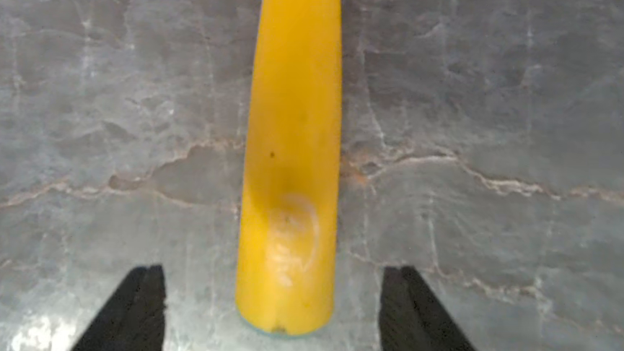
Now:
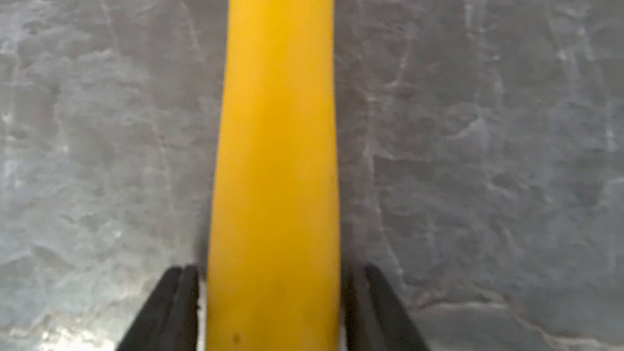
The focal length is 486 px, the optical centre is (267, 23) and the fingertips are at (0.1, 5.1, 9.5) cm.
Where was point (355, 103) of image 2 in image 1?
[352, 12]
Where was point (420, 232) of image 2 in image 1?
[396, 106]
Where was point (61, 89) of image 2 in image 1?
[130, 1]
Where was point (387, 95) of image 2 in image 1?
[375, 6]
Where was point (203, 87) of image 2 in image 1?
[240, 0]
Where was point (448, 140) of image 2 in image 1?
[418, 39]
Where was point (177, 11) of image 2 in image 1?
out of view
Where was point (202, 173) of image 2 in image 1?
[238, 64]
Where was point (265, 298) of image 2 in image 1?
[293, 124]
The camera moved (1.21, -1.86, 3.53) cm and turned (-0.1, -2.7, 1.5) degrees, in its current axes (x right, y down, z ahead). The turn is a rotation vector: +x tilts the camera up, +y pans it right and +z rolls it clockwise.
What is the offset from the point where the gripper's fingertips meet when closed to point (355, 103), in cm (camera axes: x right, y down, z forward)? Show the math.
In image 1: (352, 12)
Lens distortion: small
Corrected for the turn = (352, 12) rotated by (0.1, 2.7, -1.5) degrees = (375, 8)
Disparity in y = 8 − 103 = -95 px
Pixels from centre = 8 − 23 = -15 px
Depth = (focal length × move down − pixels from centre × move ahead) / disparity = (486 × (-1.86) − (-15) × 3.53) / (-95) = (-903.96 − (-52.95)) / (-95) = -851.01 / (-95) = 9.0 cm
Right of the camera = (x − centre x) × depth / focal length = (355 − 267) × 9.0 / 486 = 1.6 cm
Down from the camera = (y − centre y) × depth / focal length = (103 − 23) × 9.0 / 486 = 1.5 cm
Offset = (right, down, depth) − fingertips = (1.6, 1.5, 9.0) − (0.1, 5.1, 9.5) = (1.5, -3.6, -0.5) cm
Would closing now pinch that exact spot? no
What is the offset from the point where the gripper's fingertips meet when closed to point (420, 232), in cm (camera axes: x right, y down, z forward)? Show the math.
In image 1: (396, 106)
Lens distortion: small
Corrected for the turn = (396, 106) rotated by (0.1, 2.7, -1.5) degrees = (423, 103)
Disparity in y = 103 − 232 = -129 px
Pixels from centre = 103 − 23 = 80 px
Depth = (focal length × move down − pixels from centre × move ahead) / disparity = (486 × (-1.86) − 80 × 3.53) / (-129) = (-903.96 − 282.4) / (-129) = -1186.36 / (-129) = 9.2 cm
Right of the camera ≈ 2.9 cm
Down from the camera ≈ 3.7 cm
Offset = (right, down, depth) − fingertips = (2.9, 3.7, 9.2) − (0.1, 5.1, 9.5) = (2.8, -1.4, -0.3) cm
Would closing now pinch that exact spot? maybe
